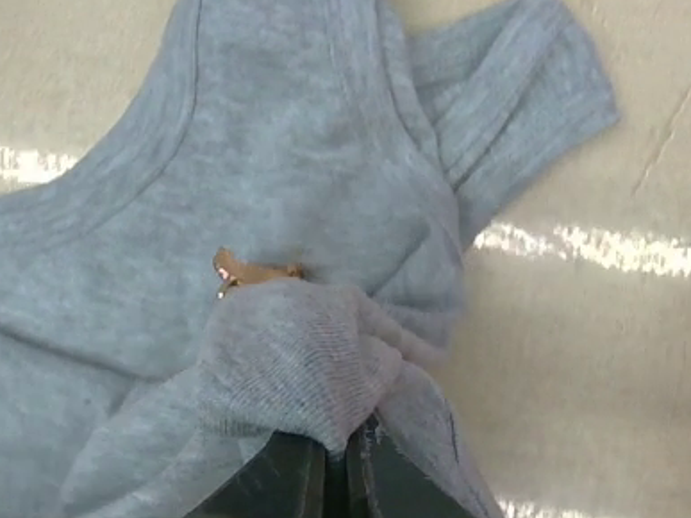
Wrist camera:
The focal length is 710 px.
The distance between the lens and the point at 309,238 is 9 in.
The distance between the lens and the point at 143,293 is 9 in.
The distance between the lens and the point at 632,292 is 9 in.
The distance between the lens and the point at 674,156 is 9 in.
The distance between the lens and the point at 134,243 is 9 in.
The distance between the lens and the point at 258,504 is 3 in.
